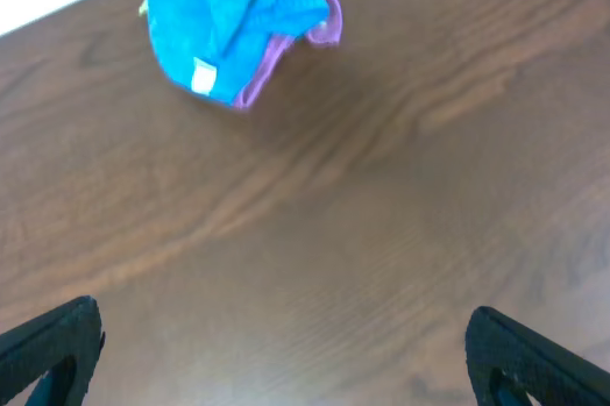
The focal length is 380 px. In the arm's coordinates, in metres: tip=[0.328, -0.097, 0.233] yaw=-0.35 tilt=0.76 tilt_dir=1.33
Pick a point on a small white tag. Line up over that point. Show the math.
Small white tag: at (206, 72)
Going straight down, the gripper lands at: (310, 325)
Gap right in the image ≈ -0.094 m
Gap up in the image ≈ 0.225 m
Image right, in the arm's axes = (cos(yaw), sin(yaw)) = (cos(-0.35), sin(-0.35)) = (0.939, -0.343)
Image up, in the arm's axes = (-sin(yaw), cos(yaw)) = (0.343, 0.939)
Move = gap right × image right + gap up × image up = -0.094 × (0.939, -0.343) + 0.225 × (0.343, 0.939) = (-0.011, 0.244) m
Goal = tip + move = (0.328, -0.097) + (-0.011, 0.244) = (0.317, 0.147) m
Distance to move = √((-0.011)² + 0.244²) = 0.244 m
Already lined up (within 0.02 m)? 0.244 ≥ 0.02, so no
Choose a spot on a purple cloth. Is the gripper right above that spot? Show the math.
Purple cloth: at (325, 34)
Going straight down, the gripper lands at: (310, 325)
Gap right in the image ≈ 0.020 m
Gap up in the image ≈ 0.292 m
Image right, in the arm's axes = (cos(yaw), sin(yaw)) = (cos(-0.35), sin(-0.35)) = (0.939, -0.343)
Image up, in the arm's axes = (-sin(yaw), cos(yaw)) = (0.343, 0.939)
Move = gap right × image right + gap up × image up = 0.020 × (0.939, -0.343) + 0.292 × (0.343, 0.939) = (0.119, 0.267) m
Goal = tip + move = (0.328, -0.097) + (0.119, 0.267) = (0.447, 0.170) m
Distance to move = √(0.119² + 0.267²) = 0.292 m
Lined up (within 0.02 m)? 0.292 ≥ 0.02, so no
